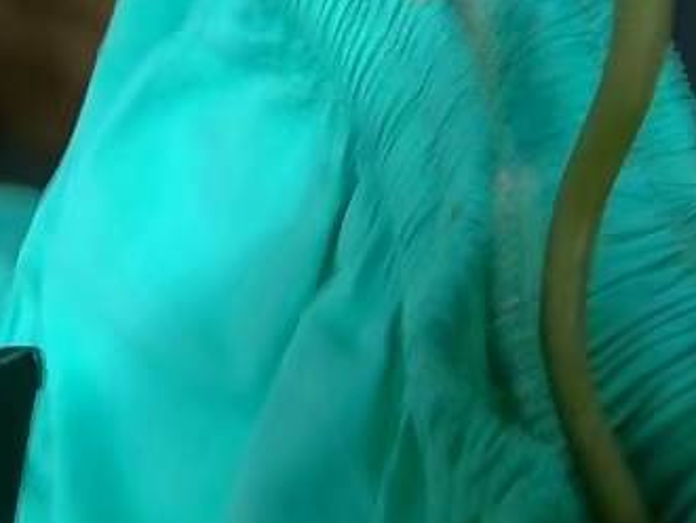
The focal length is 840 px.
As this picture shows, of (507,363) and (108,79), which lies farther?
(108,79)

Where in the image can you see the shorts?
(271, 355)

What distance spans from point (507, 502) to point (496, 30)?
58mm

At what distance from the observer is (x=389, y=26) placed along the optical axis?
119 millimetres

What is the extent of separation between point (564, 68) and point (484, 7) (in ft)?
0.06

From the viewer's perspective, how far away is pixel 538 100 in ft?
0.31

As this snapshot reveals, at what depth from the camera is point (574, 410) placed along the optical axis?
7.4cm

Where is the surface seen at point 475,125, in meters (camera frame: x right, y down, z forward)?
(0.014, -0.015, 0.099)

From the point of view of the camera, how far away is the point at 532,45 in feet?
0.33

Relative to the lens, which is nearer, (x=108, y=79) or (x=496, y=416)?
(x=496, y=416)

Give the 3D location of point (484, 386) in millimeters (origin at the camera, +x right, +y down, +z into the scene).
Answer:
(13, 12, 79)

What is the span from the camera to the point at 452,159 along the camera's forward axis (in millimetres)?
99

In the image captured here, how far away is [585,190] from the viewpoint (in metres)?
0.08

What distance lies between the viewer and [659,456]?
0.07 meters

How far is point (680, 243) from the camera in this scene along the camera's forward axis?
82 millimetres

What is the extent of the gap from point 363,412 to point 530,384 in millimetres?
28

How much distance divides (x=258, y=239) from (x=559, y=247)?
0.07 metres
